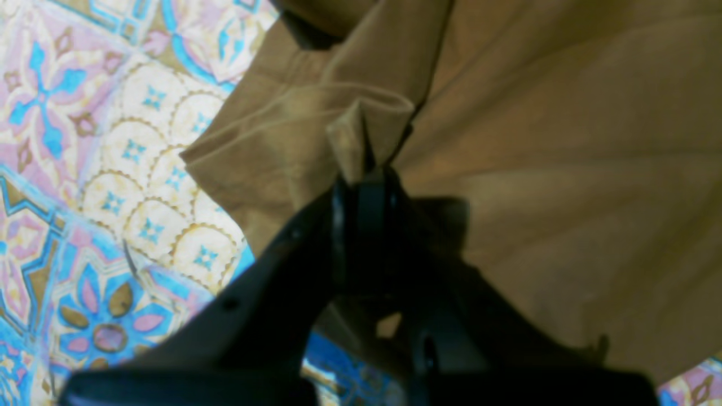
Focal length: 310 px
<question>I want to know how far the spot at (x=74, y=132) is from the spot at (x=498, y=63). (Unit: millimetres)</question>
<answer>204 mm</answer>
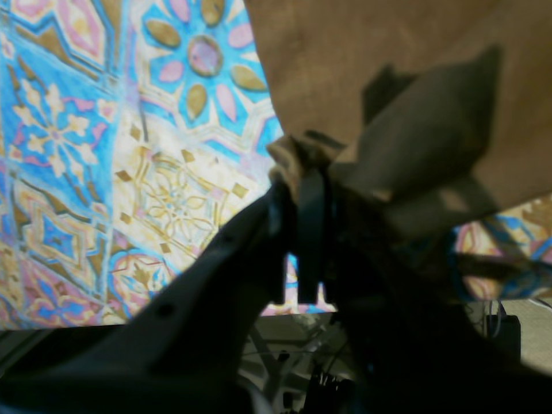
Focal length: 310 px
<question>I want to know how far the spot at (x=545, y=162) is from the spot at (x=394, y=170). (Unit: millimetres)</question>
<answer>54 mm</answer>
